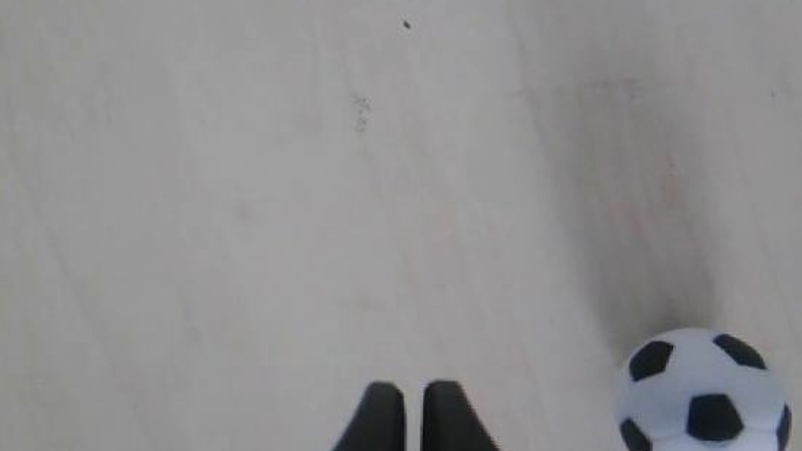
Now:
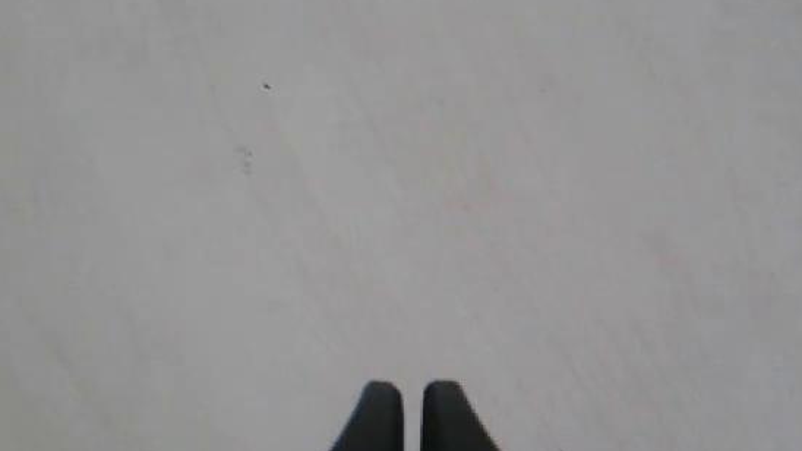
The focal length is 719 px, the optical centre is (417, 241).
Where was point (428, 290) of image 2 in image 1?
[562, 322]
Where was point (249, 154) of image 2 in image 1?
[368, 109]
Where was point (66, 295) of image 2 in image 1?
[110, 240]
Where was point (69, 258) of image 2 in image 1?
[121, 196]
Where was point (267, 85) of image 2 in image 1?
[407, 24]
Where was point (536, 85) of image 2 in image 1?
[762, 88]
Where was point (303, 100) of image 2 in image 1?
[450, 52]
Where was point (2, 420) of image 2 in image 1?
[8, 376]
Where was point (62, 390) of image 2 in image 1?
[87, 354]
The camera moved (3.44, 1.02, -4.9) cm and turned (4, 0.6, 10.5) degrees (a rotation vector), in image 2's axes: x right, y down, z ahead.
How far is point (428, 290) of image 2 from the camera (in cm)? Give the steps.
Match in image 1: (562, 322)
Lens distortion: small
Without the rotation = (562, 322) rotated by (-4, -0.6, -10.5) degrees = (573, 345)
Parallax in x = 573 − 428 = 145 px
Pixels from centre = 573 − 417 = 156 px
Depth = (focal length × move right − pixels from centre × move ahead) ÷ parallax = (719 × 3.44 − 156 × (-4.9)) ÷ 145 = (2473.36 − (-764.4)) ÷ 145 = 3237.76 ÷ 145 = 22.3 cm
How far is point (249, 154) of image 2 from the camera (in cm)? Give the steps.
Match in image 1: (368, 109)
Lens distortion: small
Without the rotation = (368, 109) rotated by (-4, -0.6, -10.5) degrees = (343, 172)
Parallax in x = 343 − 249 = 94 px
Pixels from centre = 343 − 417 = -74 px
Depth = (focal length × move right − pixels from centre × move ahead) ÷ parallax = (719 × 3.44 − (-74) × (-4.9)) ÷ 94 = (2473.36 − 362.6) ÷ 94 = 2110.76 ÷ 94 = 22.5 cm
